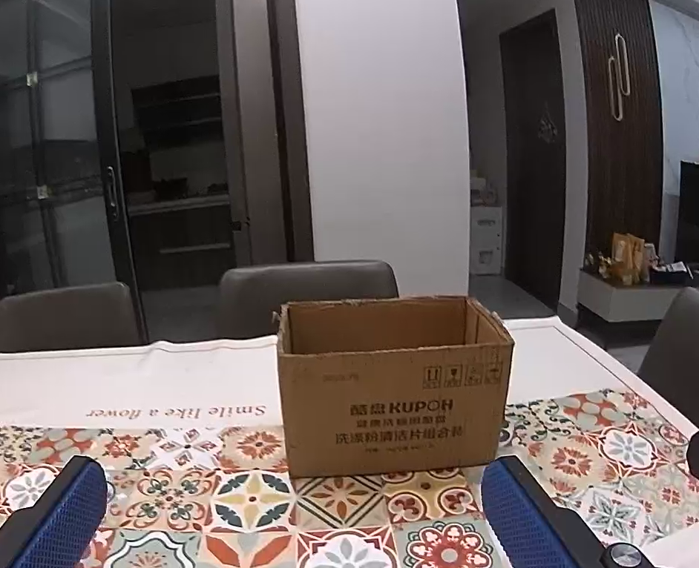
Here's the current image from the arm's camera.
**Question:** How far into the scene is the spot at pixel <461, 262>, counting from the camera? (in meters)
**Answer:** 1.75 m

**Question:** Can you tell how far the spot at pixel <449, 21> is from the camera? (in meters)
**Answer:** 1.48 m

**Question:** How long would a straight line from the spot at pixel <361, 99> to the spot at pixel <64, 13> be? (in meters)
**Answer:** 1.29 m

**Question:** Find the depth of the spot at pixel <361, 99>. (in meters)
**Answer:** 1.54 m

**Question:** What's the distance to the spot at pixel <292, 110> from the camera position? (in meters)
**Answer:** 1.53 m

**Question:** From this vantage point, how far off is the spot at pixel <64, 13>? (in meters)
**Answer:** 1.37 m

